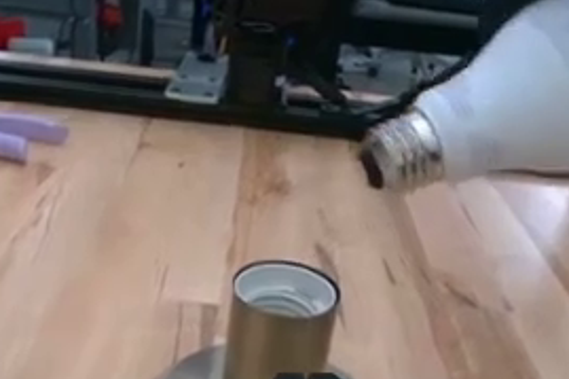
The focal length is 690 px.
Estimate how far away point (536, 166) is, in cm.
22.7
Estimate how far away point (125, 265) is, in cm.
41.1
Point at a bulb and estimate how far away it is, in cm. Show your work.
Location: (531, 111)
Opposite edges: (478, 58), (568, 171)
Span in the image = √((568 - 478)² + (171 - 58)²) = 144 px
Physical span ≈ 4.7 cm
Distance = focal length · physical span / span in the image = 690 · 4.7 / 144 = 22.5 cm
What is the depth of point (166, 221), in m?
0.467
